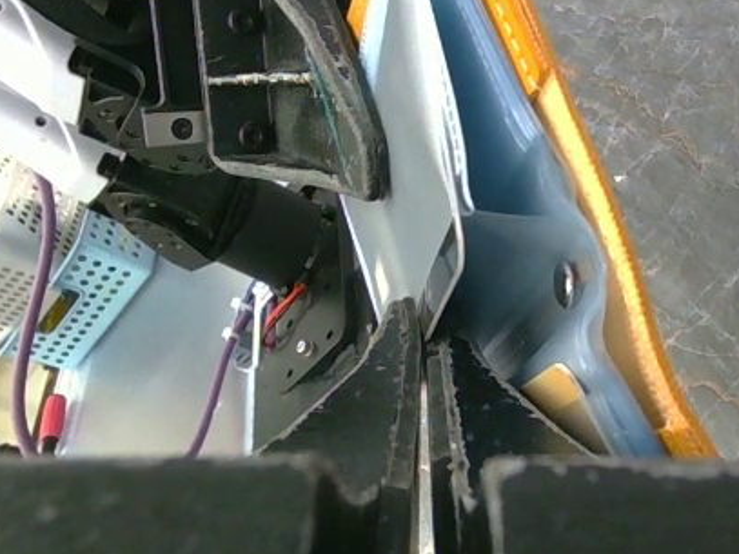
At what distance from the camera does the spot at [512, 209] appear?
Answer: About 113 millimeters from the camera.
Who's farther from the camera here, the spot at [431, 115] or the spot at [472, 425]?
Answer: The spot at [431, 115], by depth.
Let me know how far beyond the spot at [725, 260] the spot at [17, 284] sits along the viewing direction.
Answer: It's 530 millimeters farther away.
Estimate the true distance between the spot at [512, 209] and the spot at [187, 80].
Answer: About 138 millimeters apart.
